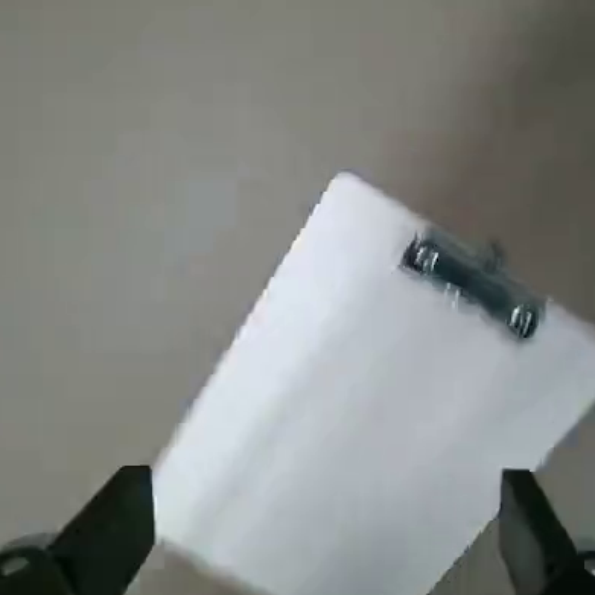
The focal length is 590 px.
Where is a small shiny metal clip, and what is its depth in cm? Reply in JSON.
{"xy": [435, 257], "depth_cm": 37.3}
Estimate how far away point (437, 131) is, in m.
0.352
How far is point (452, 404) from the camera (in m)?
0.399
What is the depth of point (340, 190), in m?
0.364
